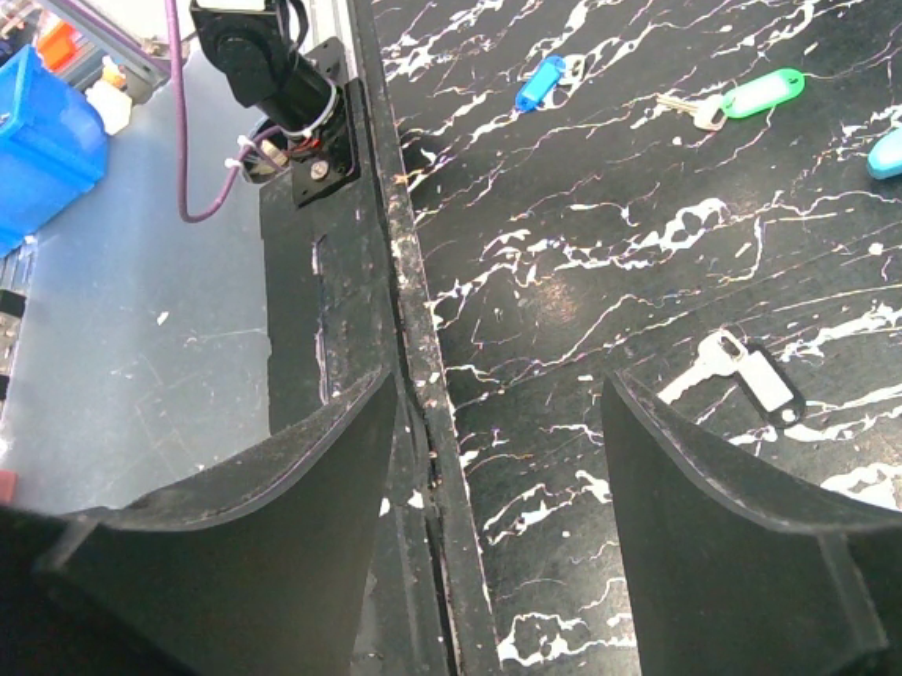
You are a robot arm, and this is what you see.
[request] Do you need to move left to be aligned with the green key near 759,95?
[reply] No
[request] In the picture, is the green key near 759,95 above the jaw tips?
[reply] Yes
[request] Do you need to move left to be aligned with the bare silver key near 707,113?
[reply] No
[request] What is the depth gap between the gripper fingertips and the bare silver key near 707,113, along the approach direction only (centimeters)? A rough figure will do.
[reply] ~26 centimetres
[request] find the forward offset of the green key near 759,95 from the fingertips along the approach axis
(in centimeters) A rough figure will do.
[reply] ~26 centimetres
